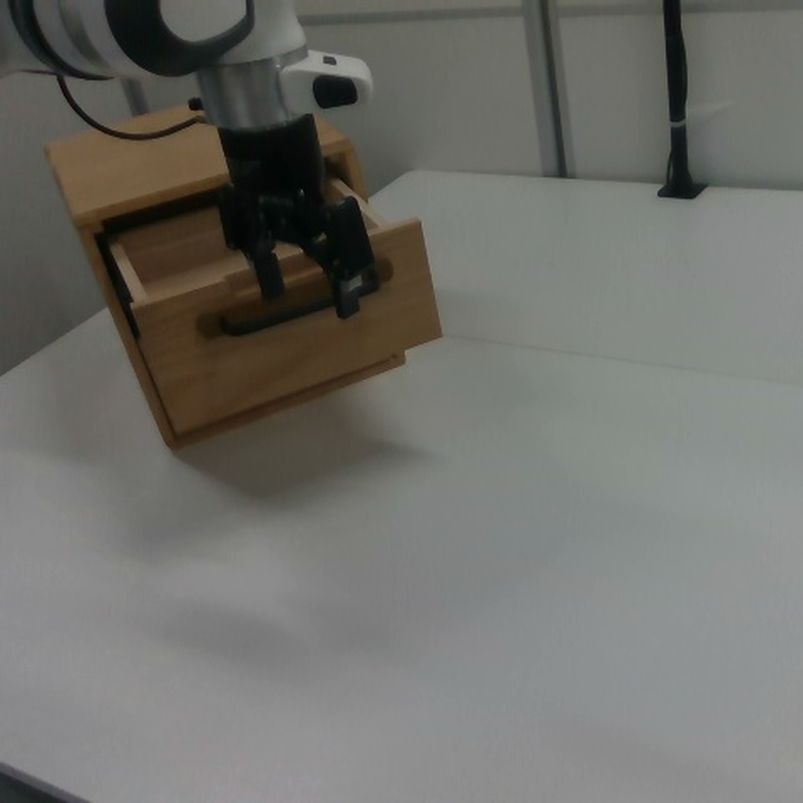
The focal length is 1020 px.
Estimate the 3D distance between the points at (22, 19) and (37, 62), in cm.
3.5
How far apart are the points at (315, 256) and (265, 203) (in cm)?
6.4
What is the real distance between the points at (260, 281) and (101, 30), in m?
0.285
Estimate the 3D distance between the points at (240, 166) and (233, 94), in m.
0.060
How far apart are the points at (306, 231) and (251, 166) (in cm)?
6.9
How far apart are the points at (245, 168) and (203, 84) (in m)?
0.067
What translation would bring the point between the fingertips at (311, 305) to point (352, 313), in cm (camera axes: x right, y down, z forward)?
4.0, 1.0, -2.6
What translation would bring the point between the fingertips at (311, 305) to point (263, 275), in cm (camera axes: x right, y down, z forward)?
-4.3, -2.7, 0.3
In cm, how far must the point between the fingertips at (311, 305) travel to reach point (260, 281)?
5.2
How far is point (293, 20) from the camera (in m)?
0.760
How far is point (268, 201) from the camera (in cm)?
83.4
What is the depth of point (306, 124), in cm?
79.8
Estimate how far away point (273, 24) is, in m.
0.740
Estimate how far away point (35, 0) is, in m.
0.664
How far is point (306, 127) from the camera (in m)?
0.793
